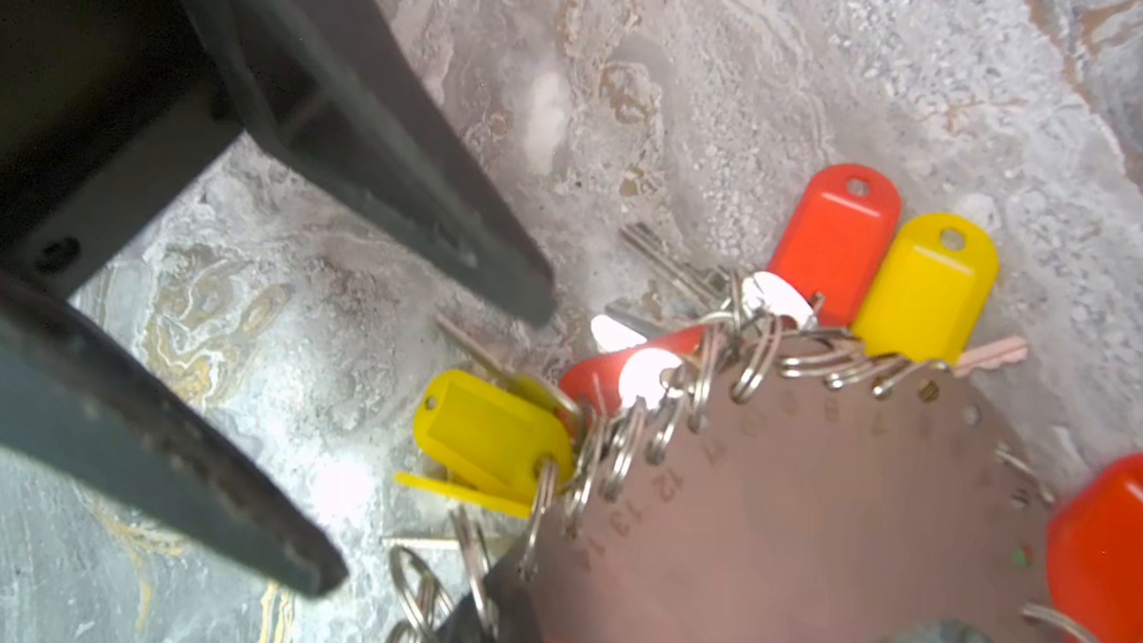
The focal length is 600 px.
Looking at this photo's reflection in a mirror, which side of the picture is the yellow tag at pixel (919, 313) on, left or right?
left
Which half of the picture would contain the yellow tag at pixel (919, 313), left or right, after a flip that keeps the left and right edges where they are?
right
